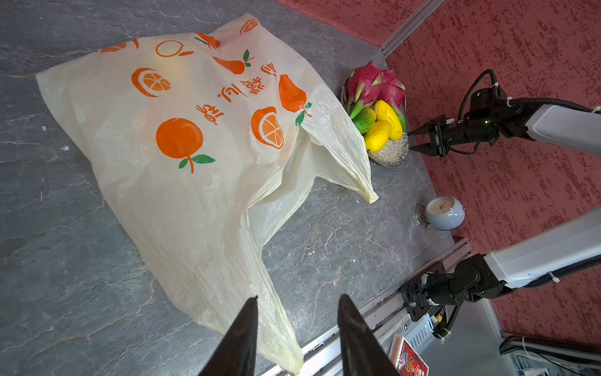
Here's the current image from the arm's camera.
* **far object the spot at [441, 103] vs the spot at [281, 123]:** the spot at [441, 103]
* **point-to-point distance the spot at [478, 216]–the spot at [236, 73]:** 81 cm
* **the spot at [236, 73] distance to camera:** 26 cm
* **the spot at [97, 90]-the spot at [477, 113] closer to camera:** the spot at [97, 90]
* **estimated depth of the spot at [484, 237]:** 67 cm
